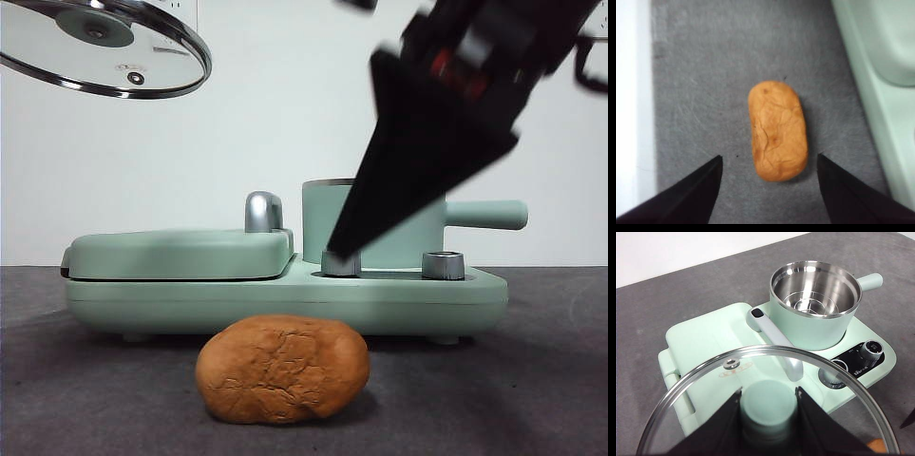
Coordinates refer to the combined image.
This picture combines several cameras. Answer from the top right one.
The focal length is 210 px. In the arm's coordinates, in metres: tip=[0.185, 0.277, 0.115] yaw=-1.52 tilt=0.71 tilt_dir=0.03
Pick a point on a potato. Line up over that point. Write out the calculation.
Potato: at (778, 132)
Spot straight below the gripper: (768, 168)
Error right in the picture ~ 0.007 m
Error up in the picture ~ 0.029 m
Picture right, in the arm's axes = (cos(yaw), sin(yaw)) = (cos(-1.52), sin(-1.52)) = (0.051, -0.999)
Picture up, in the arm's axes = (-sin(yaw), cos(yaw)) = (0.999, 0.051)
Move = error right * picture right + error up * picture up = 0.007 * (0.051, -0.999) + 0.029 * (0.999, 0.051) = (0.029, -0.006) m
Goal = tip + move = (0.185, 0.277) + (0.029, -0.006) = (0.214, 0.271) m
Length of the move = sqrt(0.029**2 + (-0.006)**2) = 0.030 m
Lined up to begin with (within 0.02 m)? 0.030 >= 0.02, so no
